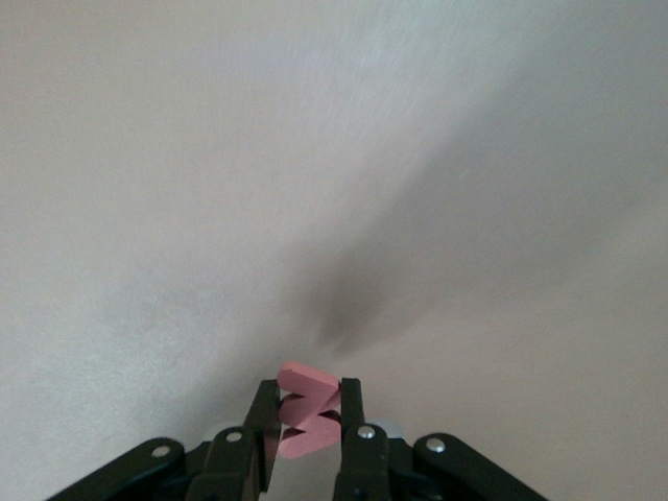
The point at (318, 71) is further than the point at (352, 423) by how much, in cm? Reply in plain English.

I'd say 6.2 centimeters.

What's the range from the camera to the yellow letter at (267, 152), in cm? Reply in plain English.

I can't spot any yellow letter.

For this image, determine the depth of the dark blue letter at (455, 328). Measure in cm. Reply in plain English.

This image doesn't seem to have a dark blue letter in it.

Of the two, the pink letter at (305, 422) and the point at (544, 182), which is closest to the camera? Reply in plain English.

The pink letter at (305, 422).

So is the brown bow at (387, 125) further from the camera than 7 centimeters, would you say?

I can't find the brown bow in this picture.

